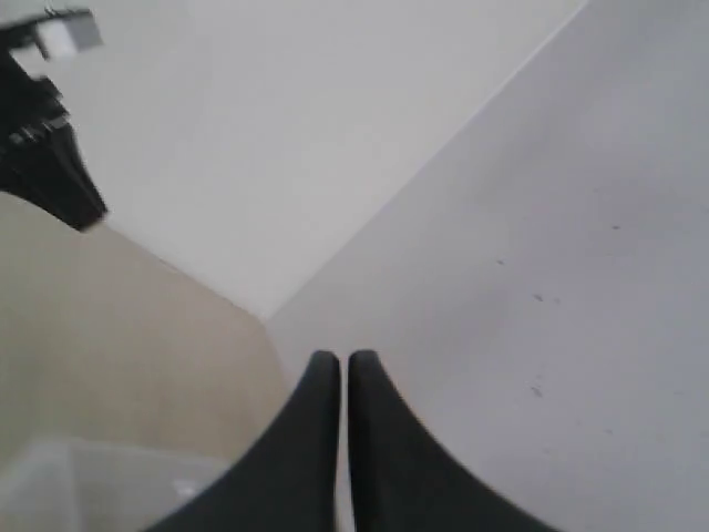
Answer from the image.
Q: Which one is more distant from the lens: the spot at [513, 443] or the spot at [434, 385]? Reply in plain English.
A: I'd go with the spot at [434, 385].
Q: I want the one farther from the camera, the spot at [20, 163] or the spot at [493, 243]. Reply in plain English.
A: It's the spot at [493, 243].
Q: Camera distance of the spot at [245, 317], in centimetres? Reply in plain English.
A: I'd say 109.6 cm.
Q: Calculate the distance from the spot at [434, 385] to the spot at [291, 479]. (in centimetres) Reply in plain English.
A: roughly 72.4 cm
